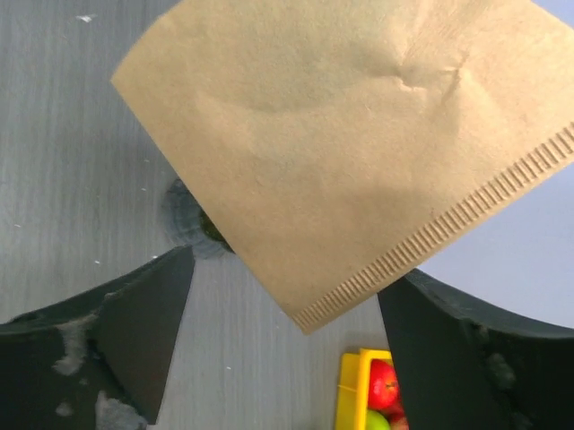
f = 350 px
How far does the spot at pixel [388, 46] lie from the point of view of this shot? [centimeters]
10.1 centimeters.

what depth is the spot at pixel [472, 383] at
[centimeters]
7.2 centimeters.

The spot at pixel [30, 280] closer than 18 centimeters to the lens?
No.

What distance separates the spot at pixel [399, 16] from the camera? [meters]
0.101 meters.

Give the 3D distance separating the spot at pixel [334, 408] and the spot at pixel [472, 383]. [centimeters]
56.6 centimeters.

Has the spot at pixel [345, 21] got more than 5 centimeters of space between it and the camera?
Yes.

